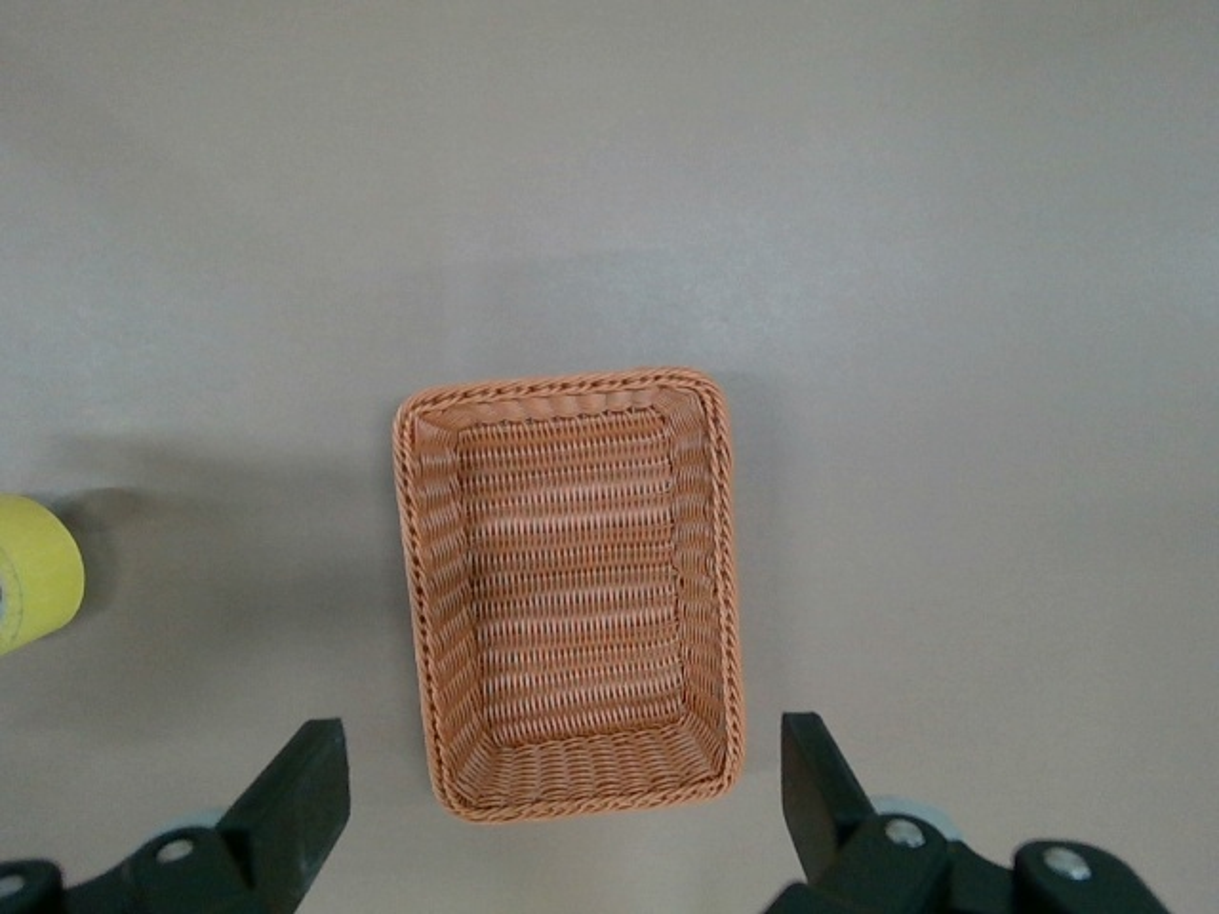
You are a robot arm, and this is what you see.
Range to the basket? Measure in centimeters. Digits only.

60.0

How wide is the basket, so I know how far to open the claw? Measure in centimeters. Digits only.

24.0

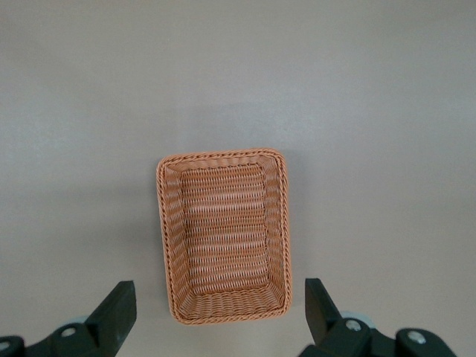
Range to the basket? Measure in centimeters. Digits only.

60.2

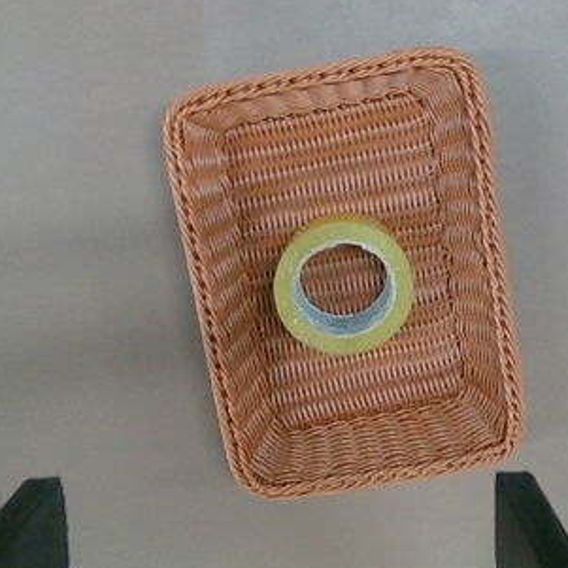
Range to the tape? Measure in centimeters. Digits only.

59.4

